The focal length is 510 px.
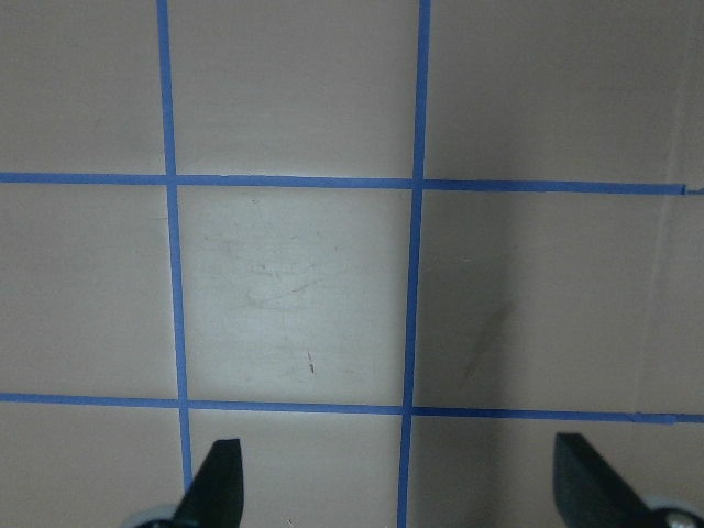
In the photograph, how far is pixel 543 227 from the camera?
0.498 meters

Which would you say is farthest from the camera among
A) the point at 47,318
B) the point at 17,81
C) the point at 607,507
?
the point at 47,318

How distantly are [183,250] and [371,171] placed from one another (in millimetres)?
204

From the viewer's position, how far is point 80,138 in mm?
492

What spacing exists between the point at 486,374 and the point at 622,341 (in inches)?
5.54

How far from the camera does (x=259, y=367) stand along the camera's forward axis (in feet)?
1.768

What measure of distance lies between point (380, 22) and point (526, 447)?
17.91 inches

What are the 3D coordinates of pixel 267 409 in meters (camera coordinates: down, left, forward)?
(0.155, 0.094, 0.549)

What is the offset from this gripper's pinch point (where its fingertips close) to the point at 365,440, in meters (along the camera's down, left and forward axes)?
(0.132, 0.001, 0.393)

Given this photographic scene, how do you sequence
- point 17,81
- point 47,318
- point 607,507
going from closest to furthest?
point 607,507, point 17,81, point 47,318

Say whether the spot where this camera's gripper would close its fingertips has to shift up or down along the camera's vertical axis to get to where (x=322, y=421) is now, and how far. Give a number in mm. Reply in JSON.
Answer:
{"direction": "down", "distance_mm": 111}

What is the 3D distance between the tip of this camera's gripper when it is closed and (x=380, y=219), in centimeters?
35.6

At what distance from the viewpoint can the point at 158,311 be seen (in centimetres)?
52.8

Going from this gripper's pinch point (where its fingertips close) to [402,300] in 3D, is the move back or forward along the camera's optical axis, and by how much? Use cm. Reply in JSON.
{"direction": "forward", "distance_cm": 35.8}

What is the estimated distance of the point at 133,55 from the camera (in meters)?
0.474

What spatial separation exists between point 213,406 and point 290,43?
37.6cm

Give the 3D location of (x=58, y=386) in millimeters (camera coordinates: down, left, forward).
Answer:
(130, 320, 550)

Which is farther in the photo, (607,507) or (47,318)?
(47,318)

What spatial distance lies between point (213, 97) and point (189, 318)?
8.75 inches

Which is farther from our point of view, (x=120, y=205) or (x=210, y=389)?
(x=210, y=389)

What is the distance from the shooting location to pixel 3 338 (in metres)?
0.539

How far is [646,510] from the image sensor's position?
11.3cm

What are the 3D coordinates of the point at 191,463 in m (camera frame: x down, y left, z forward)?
(0.219, 0.181, 0.565)

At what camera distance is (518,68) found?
1.533 ft

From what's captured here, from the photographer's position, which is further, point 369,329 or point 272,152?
point 369,329

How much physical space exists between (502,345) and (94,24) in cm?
50.0

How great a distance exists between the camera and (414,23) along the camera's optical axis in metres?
0.461
